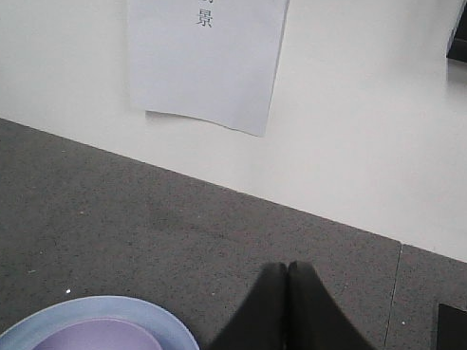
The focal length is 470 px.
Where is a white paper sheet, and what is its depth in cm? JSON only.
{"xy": [206, 24], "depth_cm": 63.2}
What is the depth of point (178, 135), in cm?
75.5
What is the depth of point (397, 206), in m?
0.70
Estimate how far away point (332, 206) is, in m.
0.74
